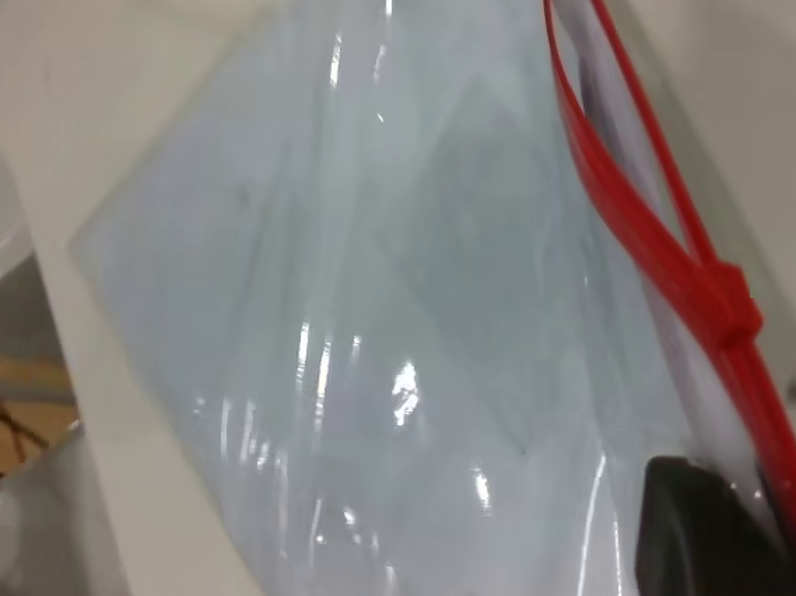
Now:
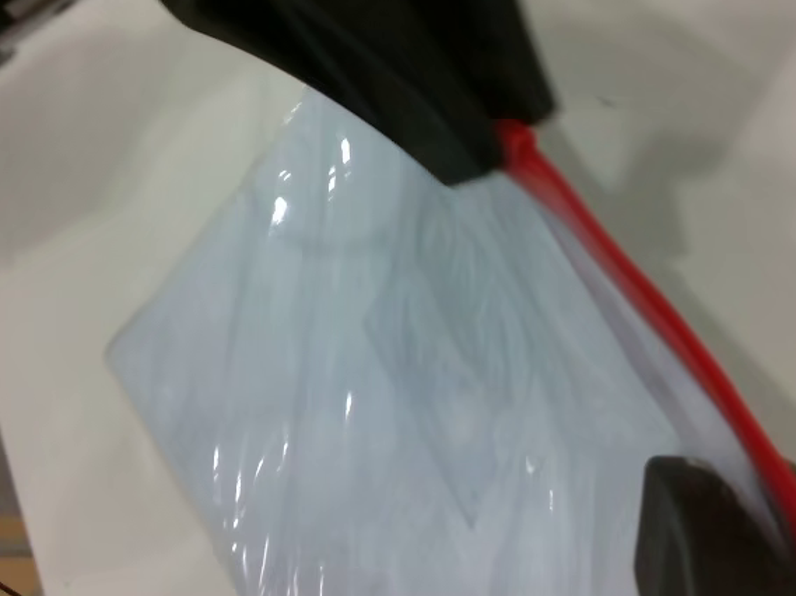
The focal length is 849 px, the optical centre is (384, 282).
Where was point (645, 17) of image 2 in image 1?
out of view
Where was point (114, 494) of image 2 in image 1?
[168, 341]
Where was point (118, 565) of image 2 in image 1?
[172, 416]
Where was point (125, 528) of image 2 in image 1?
[180, 377]
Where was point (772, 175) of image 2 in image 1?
out of view
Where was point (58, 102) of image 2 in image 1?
out of view
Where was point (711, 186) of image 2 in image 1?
out of view
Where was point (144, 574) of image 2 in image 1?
[202, 427]
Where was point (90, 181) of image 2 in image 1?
out of view
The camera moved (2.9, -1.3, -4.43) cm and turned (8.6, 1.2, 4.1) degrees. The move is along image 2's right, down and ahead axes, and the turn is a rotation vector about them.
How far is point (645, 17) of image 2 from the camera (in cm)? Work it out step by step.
Match in image 1: out of view, so can't triangulate
Depth ≈ 31.0 cm
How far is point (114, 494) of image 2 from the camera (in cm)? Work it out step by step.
Match in image 1: (168, 341)
Lens distortion: small
Without the rotation = (168, 341) rotated by (-8.6, -1.2, -4.1) degrees = (153, 489)
Shift in x = 153 − 114 = 39 px
Pixels from centre = 153 − 384 = -231 px
Depth = (focal length × move right − pixels from centre × move ahead) ÷ shift = (849 × 2.9 − (-231) × (-4.43)) ÷ 39 = (2462.1 − 1023.33) ÷ 39 = 1438.77 ÷ 39 = 36.9 cm
